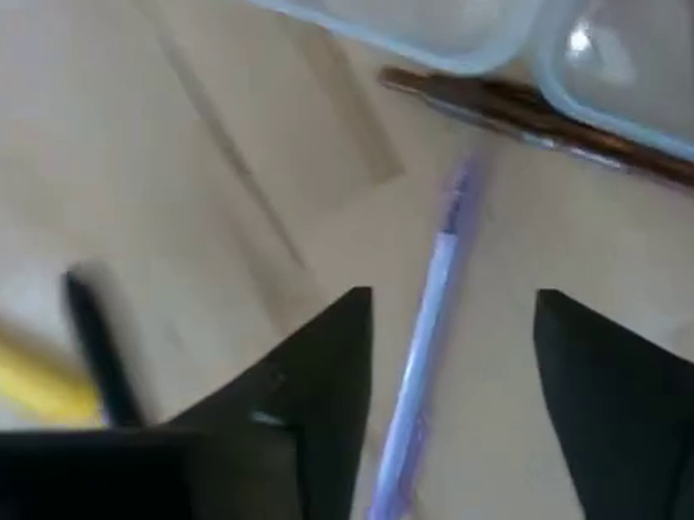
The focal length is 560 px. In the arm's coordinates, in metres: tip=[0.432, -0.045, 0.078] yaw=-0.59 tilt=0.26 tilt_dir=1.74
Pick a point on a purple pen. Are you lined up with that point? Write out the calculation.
Purple pen: at (425, 304)
Where the gripper would land: (474, 242)
Error right in the image ~ -0.015 m
Error up in the image ~ -0.021 m
Image right, in the arm's axes = (cos(yaw), sin(yaw)) = (cos(-0.59), sin(-0.59)) = (0.831, -0.556)
Image up, in the arm's axes = (-sin(yaw), cos(yaw)) = (0.556, 0.831)
Move = error right * image right + error up * image up = -0.015 * (0.831, -0.556) + (-0.021) * (0.556, 0.831) = (-0.024, -0.009) m
New position = tip + move = (0.432, -0.045) + (-0.024, -0.009) = (0.408, -0.054) m
Length of the move = sqrt((-0.024)**2 + (-0.009)**2) = 0.026 m
Lined up (within 0.02 m)? 0.026 >= 0.02, so no
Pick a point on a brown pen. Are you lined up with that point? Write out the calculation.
Brown pen: at (624, 158)
Where the gripper would land: (474, 242)
Error right in the image ~ 0.043 m
Error up in the image ~ 0.026 m
Image right, in the arm's axes = (cos(yaw), sin(yaw)) = (cos(-0.59), sin(-0.59)) = (0.831, -0.556)
Image up, in the arm's axes = (-sin(yaw), cos(yaw)) = (0.556, 0.831)
Move = error right * image right + error up * image up = 0.043 * (0.831, -0.556) + 0.026 * (0.556, 0.831) = (0.050, -0.002) m
New position = tip + move = (0.432, -0.045) + (0.050, -0.002) = (0.482, -0.047) m
Length of the move = sqrt(0.050**2 + (-0.002)**2) = 0.050 m
Lined up (within 0.02 m)? 0.050 >= 0.02, so no
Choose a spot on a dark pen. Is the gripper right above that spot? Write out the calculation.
Dark pen: at (102, 346)
Where the gripper would land: (474, 242)
Error right in the image ~ -0.127 m
Error up in the image ~ -0.040 m
Image right, in the arm's axes = (cos(yaw), sin(yaw)) = (cos(-0.59), sin(-0.59)) = (0.831, -0.556)
Image up, in the arm's axes = (-sin(yaw), cos(yaw)) = (0.556, 0.831)
Move = error right * image right + error up * image up = -0.127 * (0.831, -0.556) + (-0.040) * (0.556, 0.831) = (-0.128, 0.037) m
New position = tip + move = (0.432, -0.045) + (-0.128, 0.037) = (0.304, -0.008) m
Length of the move = sqrt((-0.128)**2 + 0.037**2) = 0.133 m
Lined up (within 0.02 m)? 0.133 >= 0.02, so no
